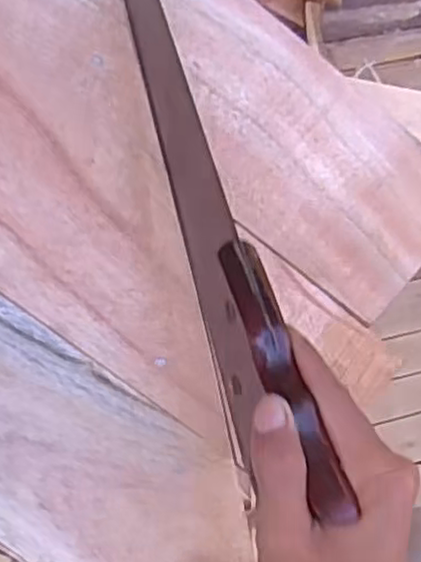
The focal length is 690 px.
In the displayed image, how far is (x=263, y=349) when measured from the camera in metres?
0.30

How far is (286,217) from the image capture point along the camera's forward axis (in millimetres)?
439

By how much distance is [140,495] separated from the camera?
1.293ft

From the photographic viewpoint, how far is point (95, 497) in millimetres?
390

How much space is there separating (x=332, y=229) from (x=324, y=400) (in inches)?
6.94

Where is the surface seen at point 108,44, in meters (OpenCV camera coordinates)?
(-0.058, -0.133, 0.444)

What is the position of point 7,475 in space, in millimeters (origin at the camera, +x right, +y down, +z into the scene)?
(-115, 112, 385)

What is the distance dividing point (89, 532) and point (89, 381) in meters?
0.09

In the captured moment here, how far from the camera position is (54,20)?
44.5cm

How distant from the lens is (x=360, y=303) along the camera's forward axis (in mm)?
433

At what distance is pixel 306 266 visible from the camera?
1.421 feet

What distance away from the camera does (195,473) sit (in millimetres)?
401

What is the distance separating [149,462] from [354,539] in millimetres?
171

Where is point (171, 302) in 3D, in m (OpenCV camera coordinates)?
(-0.022, 0.016, 0.414)

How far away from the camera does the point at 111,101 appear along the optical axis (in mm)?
437
